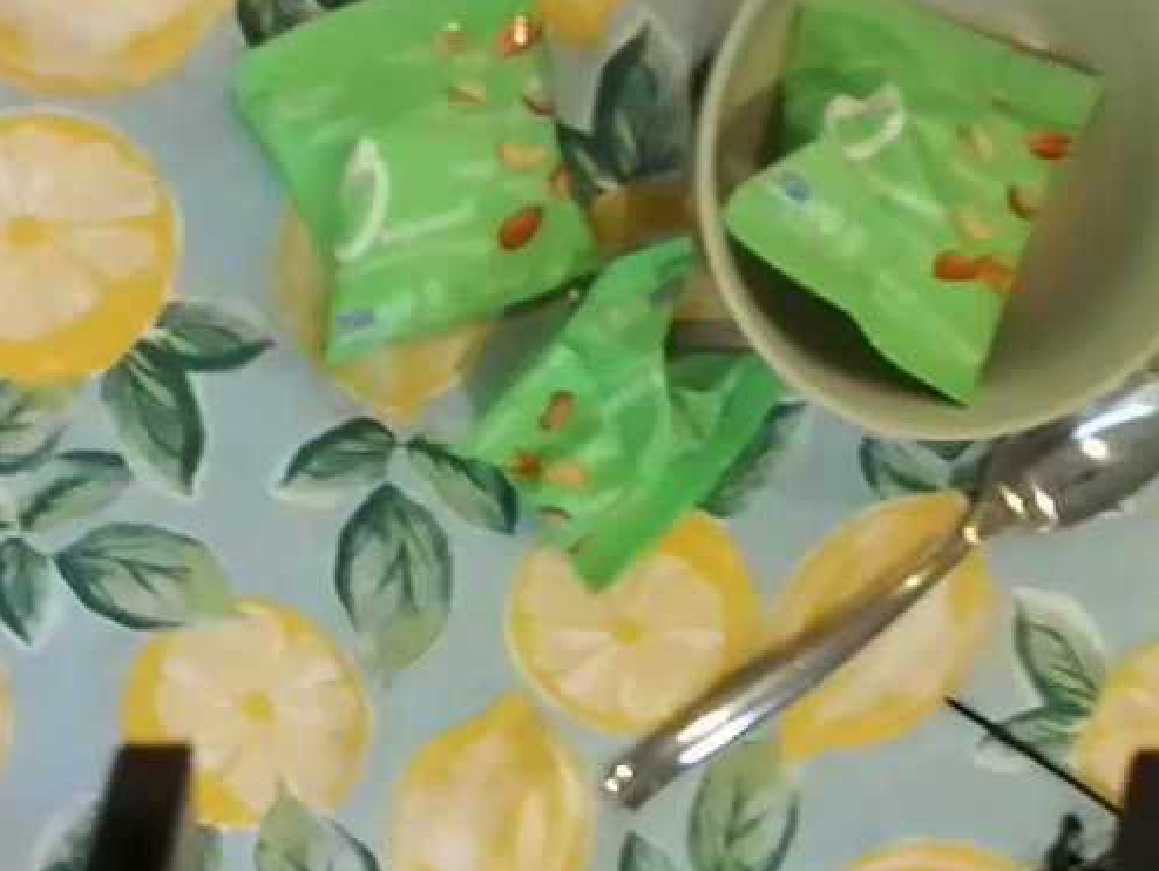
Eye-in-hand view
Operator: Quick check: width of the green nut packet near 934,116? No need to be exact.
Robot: 7 centimetres
